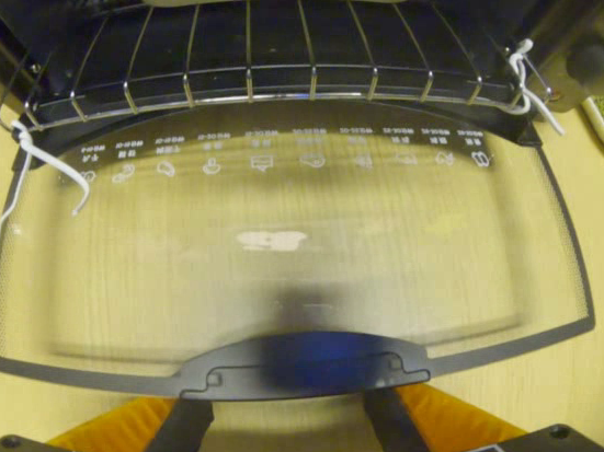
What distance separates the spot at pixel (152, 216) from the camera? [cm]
16.0 centimeters.
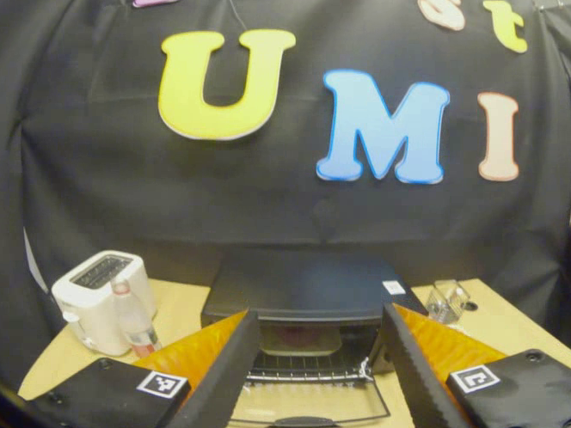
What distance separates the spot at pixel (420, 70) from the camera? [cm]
59.4 centimeters.
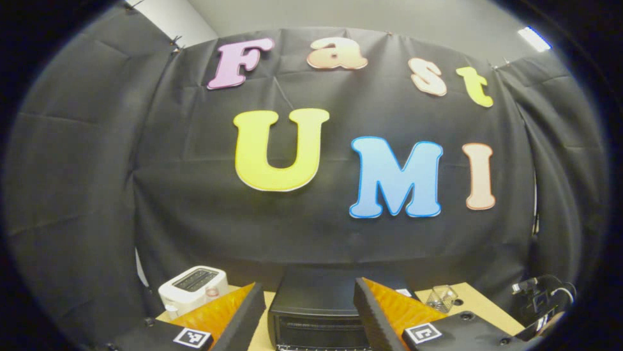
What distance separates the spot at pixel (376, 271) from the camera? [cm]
51.7 centimeters.
